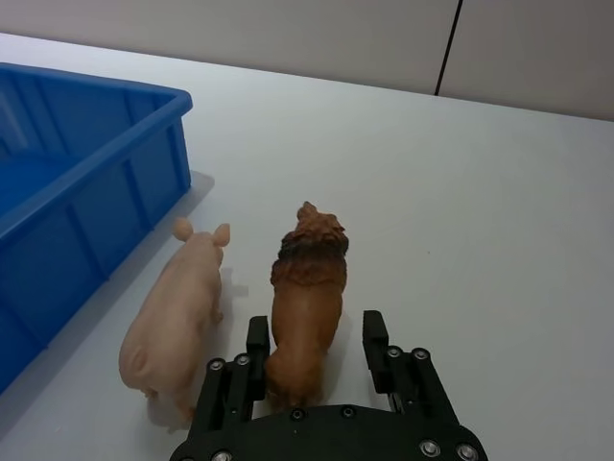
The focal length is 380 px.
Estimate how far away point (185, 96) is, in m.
0.258
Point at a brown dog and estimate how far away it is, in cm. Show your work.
Pixel: (307, 279)
Opposite edges: (272, 304), (341, 309)
Size in the image = sqrt((341 - 272)^2 + (309 - 304)^2) = 69 px
Real size: about 2.9 cm
Depth = focal length * real size / size in the image = 380 * 2.9 / 69 = 16.0 cm
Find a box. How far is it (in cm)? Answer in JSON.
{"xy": [97, 206], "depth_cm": 20.6}
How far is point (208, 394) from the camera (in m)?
0.135
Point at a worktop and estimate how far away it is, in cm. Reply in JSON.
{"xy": [489, 192], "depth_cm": 32.3}
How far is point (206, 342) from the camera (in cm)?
20.6
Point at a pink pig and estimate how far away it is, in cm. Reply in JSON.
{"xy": [183, 299], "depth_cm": 17.2}
